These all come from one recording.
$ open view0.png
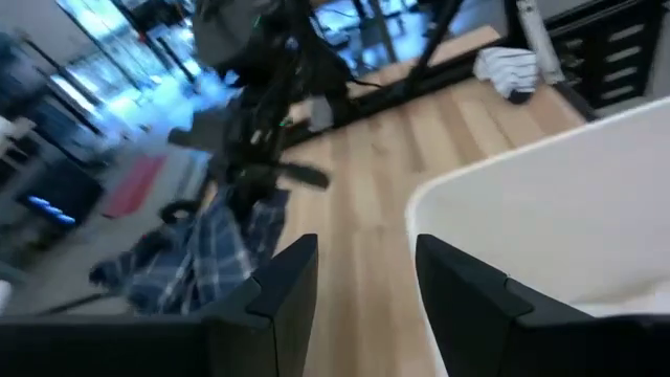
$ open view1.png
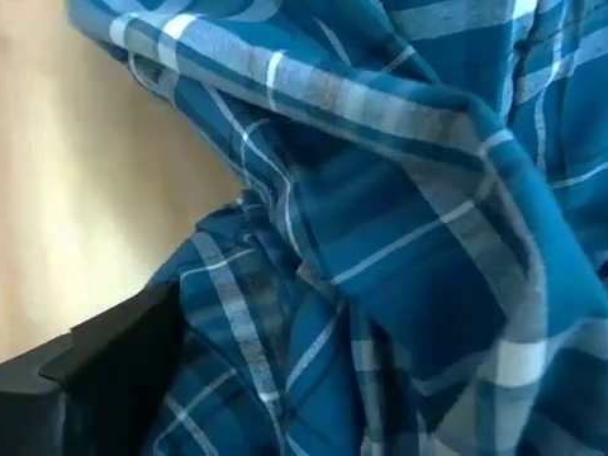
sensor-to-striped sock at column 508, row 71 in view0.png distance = 57 cm
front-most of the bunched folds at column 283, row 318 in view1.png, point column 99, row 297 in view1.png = The bunched folds at column 283, row 318 in view1.png
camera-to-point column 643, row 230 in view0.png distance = 24 cm
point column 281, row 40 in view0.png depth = 32 cm
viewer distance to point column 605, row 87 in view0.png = 66 cm
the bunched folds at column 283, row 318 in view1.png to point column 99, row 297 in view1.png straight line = 6 cm
